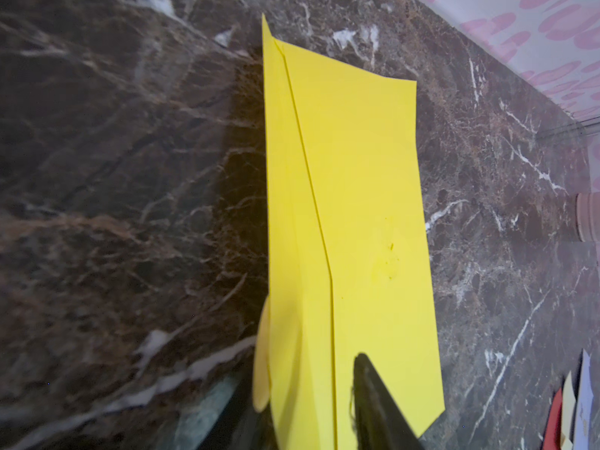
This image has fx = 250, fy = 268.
Operator: Checking: how far is the surface at column 330, row 277 from my camera right now in m?
Robot: 0.127 m
Operator: How far is the surface at column 250, row 278 from the surface at column 299, row 84 in m?
Robot: 0.090 m
Operator: The surface at column 297, row 97 is it farther from camera than the surface at column 18, row 59? Answer yes or no.
Robot: yes
Operator: Compared to the surface at column 299, row 84, how much farther from the lens is the surface at column 438, row 111 in m?
Robot: 0.075 m
Operator: Pick the nearer of the surface at column 250, row 278 and the surface at column 496, row 405.
Robot: the surface at column 250, row 278
